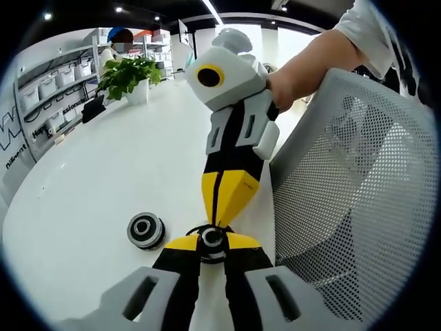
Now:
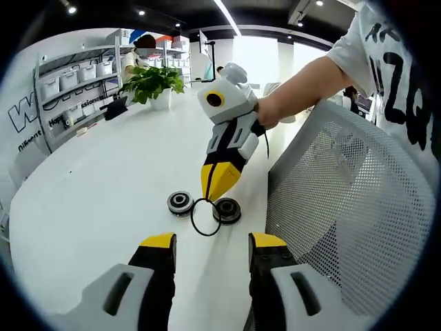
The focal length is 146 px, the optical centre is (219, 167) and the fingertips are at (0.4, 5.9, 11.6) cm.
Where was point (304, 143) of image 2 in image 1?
[314, 127]
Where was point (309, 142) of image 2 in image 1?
[323, 126]
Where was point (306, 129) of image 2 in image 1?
[315, 112]
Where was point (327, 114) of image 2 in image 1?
[343, 88]
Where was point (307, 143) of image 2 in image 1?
[320, 128]
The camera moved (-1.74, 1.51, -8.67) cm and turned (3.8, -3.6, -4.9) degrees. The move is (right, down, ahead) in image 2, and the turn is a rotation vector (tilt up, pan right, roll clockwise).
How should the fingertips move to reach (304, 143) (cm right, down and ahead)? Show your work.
Same point in image 1: (314, 127)
Lens distortion: too large to triangulate
Depth ≈ 24.0 cm
Right of the camera ≈ 16.0 cm
Down from the camera ≈ -4.7 cm
From the fingertips = (right, down, depth) − fingertips = (16.0, -4.7, 24.0) − (0.4, 5.9, 11.6) = (15.6, -10.6, 12.4) cm
Would closing now pinch that exact spot? no
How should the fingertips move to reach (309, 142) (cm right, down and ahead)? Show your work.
Same point in image 1: (323, 126)
Lens distortion: too large to triangulate
Depth ≈ 22.6 cm
Right of the camera ≈ 16.4 cm
Down from the camera ≈ -4.6 cm
From the fingertips = (right, down, depth) − fingertips = (16.4, -4.6, 22.6) − (0.4, 5.9, 11.6) = (16.0, -10.5, 11.0) cm
Would closing now pinch that exact spot? no
